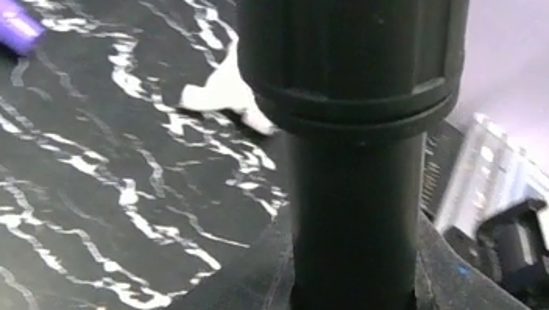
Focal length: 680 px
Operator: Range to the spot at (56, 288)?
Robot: About 44.5 centimetres.
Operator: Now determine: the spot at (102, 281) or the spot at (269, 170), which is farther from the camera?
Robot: The spot at (269, 170).
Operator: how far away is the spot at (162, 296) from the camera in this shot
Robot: About 47.5 centimetres.
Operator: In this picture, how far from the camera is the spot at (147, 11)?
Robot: About 62.0 centimetres.
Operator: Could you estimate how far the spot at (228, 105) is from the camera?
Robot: About 58.7 centimetres.
